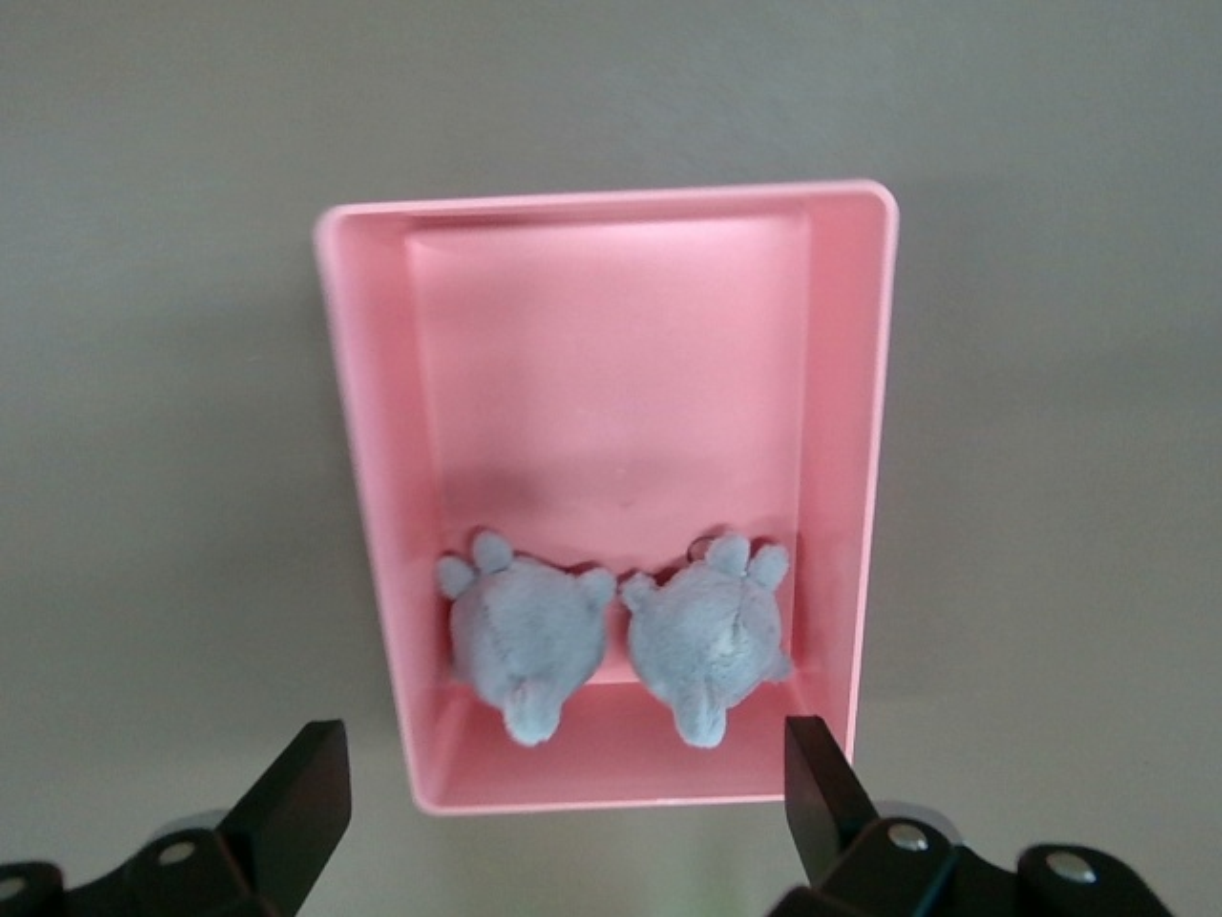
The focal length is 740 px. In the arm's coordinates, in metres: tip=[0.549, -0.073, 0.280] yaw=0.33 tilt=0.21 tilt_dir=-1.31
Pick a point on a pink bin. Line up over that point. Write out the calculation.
Pink bin: pixel (841, 459)
Going straight down, the gripper lands at: (597, 406)
Offset right in the picture ≈ 0.127 m
Offset up in the picture ≈ -0.014 m
Picture right, in the arm's axes = (cos(yaw), sin(yaw)) = (cos(0.33), sin(0.33)) = (0.946, 0.324)
Picture up, in the arm's axes = (-sin(yaw), cos(yaw)) = (-0.324, 0.946)
Move = offset right · picture right + offset up · picture up = 0.127 · (0.946, 0.324) + (-0.014) · (-0.324, 0.946) = (0.125, 0.028) m
Target = tip + move = (0.549, -0.073) + (0.125, 0.028) = (0.674, -0.045) m
Distance to move = √(0.125² + 0.028²) = 0.128 m
Lined up to begin with (within 0.02 m)? 0.128 ≥ 0.02, so no
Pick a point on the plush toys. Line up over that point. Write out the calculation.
Plush toys: pixel (703, 640)
Going straight down, the gripper lands at: (597, 406)
Offset right in the picture ≈ 0.058 m
Offset up in the picture ≈ -0.119 m
Picture right, in the arm's axes = (cos(yaw), sin(yaw)) = (cos(0.33), sin(0.33)) = (0.946, 0.324)
Picture up, in the arm's axes = (-sin(yaw), cos(yaw)) = (-0.324, 0.946)
Move = offset right · picture right + offset up · picture up = 0.058 · (0.946, 0.324) + (-0.119) · (-0.324, 0.946) = (0.093, -0.094) m
Target = tip + move = (0.549, -0.073) + (0.093, -0.094) = (0.642, -0.167) m
Distance to move = √(0.093² + (-0.094)²) = 0.132 m
Lined up to begin with (within 0.02 m)? 0.132 ≥ 0.02, so no
